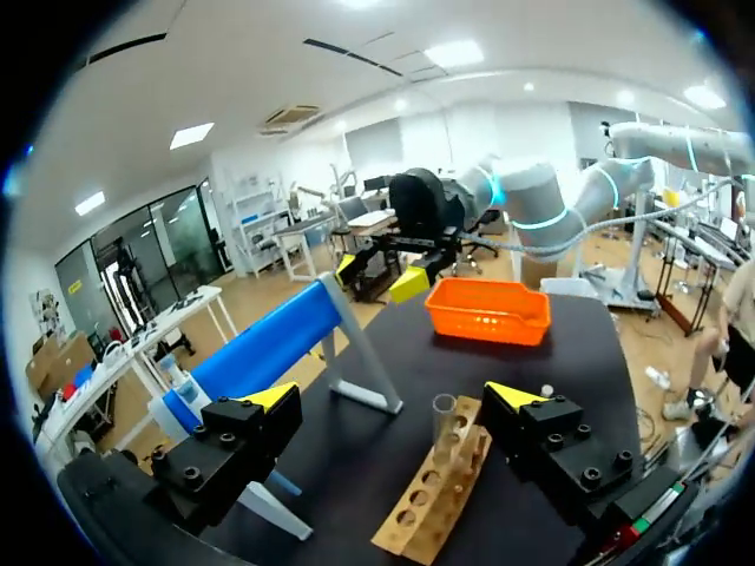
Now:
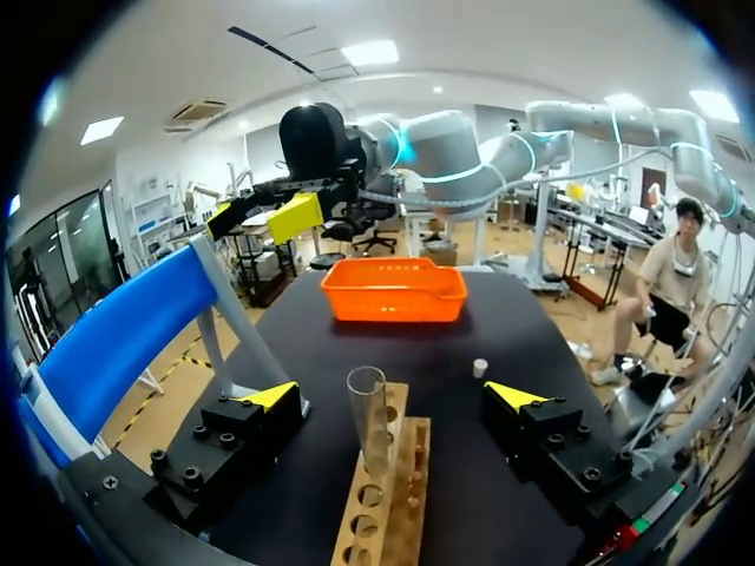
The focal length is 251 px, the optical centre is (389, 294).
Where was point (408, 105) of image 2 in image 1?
[502, 103]
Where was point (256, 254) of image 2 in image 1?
hidden
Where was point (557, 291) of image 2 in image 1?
[649, 311]
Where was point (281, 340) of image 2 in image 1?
[386, 346]
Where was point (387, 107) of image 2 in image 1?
[481, 106]
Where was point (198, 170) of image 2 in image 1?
[299, 167]
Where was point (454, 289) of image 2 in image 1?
[540, 316]
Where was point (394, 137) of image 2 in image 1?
[488, 183]
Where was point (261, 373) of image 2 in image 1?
[366, 373]
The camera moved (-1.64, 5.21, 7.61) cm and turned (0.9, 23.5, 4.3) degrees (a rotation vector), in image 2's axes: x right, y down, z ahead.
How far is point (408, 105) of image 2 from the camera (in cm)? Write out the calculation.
Same point in image 1: (502, 103)
Lens distortion: too large to triangulate
Depth by eye ≈ 401.8 cm
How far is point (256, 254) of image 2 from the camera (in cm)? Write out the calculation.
Same point in image 1: hidden, so can't triangulate
Depth by eye ≈ 245.7 cm
